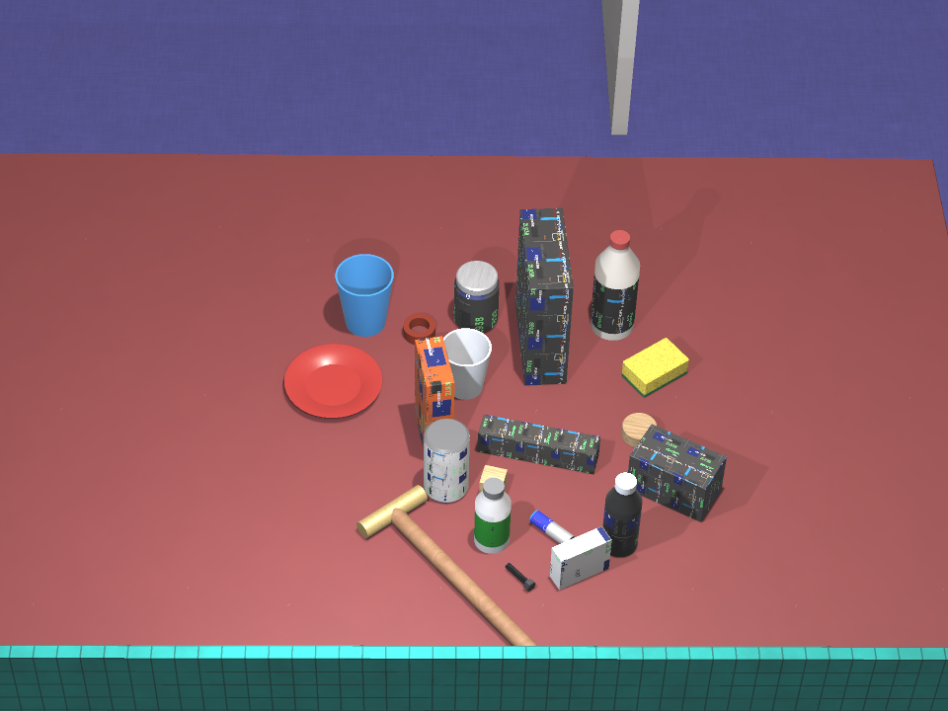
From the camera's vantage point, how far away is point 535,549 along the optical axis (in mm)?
3331

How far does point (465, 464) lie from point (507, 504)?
107 mm

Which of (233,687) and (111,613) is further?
(111,613)

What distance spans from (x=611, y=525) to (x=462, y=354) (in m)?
0.41

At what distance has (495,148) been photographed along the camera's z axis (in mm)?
4986

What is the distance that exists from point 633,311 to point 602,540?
464 mm

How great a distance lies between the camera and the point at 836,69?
5176 millimetres

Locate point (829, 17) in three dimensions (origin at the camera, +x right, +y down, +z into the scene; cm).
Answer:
(81.6, -77.7, 529.6)

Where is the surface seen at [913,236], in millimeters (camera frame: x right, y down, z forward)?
(719, -195, 3766)

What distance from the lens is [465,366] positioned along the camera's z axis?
3.44 metres

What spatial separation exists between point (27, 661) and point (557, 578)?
29.83 inches

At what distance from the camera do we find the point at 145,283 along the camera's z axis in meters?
3.67

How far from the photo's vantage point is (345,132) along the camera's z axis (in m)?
5.01

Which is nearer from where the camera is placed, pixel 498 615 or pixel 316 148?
pixel 498 615

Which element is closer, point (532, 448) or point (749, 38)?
point (532, 448)

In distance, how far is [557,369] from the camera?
3.52m

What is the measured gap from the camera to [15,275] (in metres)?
3.67

